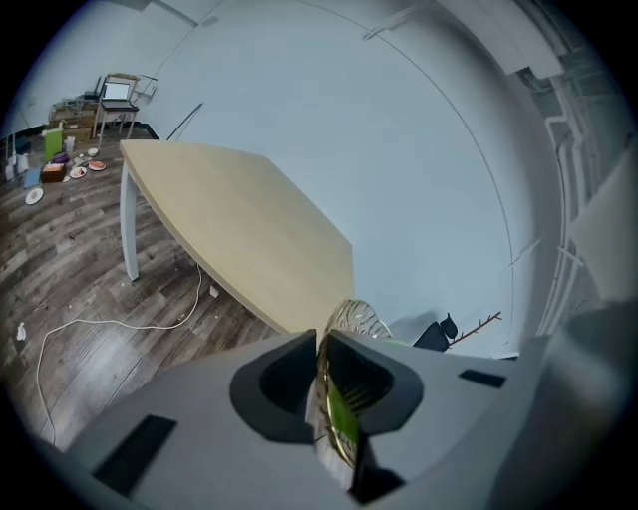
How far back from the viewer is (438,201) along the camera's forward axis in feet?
3.164

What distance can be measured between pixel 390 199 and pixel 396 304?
42.72 inches

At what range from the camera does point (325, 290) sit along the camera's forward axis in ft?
1.732

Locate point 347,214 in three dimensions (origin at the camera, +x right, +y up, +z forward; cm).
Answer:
(21.6, 31.6, 114.5)

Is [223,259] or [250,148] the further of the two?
[250,148]

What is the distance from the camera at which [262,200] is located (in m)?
0.576

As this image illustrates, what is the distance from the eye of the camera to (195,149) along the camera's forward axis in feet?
1.359

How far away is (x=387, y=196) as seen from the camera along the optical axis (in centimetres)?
103.0

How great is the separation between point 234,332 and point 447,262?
183.2 cm

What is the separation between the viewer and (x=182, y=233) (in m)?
0.244

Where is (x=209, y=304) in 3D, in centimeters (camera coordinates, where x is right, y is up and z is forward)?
(-70.8, -31.9, 82.1)

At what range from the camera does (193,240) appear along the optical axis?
0.847 ft

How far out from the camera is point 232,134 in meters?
0.953

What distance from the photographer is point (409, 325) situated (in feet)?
5.246

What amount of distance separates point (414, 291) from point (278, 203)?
1.479 meters

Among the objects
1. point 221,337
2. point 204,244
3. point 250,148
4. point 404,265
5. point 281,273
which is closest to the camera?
point 204,244

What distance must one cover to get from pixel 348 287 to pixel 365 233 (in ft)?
2.107

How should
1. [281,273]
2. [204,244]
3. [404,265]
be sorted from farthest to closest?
[404,265], [281,273], [204,244]

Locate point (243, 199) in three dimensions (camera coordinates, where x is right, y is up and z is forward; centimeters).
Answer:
(-26.8, 19.6, 48.1)

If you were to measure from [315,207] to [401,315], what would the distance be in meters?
1.490

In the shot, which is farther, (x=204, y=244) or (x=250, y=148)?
(x=250, y=148)

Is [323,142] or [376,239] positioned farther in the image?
[376,239]

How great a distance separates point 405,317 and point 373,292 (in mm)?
581
